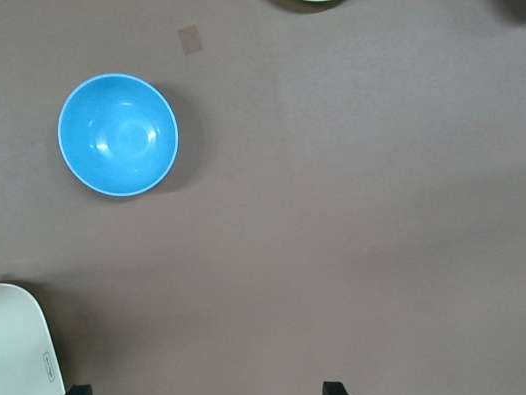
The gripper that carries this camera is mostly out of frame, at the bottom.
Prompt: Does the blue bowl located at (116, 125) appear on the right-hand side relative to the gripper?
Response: No.

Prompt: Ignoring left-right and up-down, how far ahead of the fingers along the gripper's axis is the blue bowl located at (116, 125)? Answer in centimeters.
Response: 32.2 centimeters.

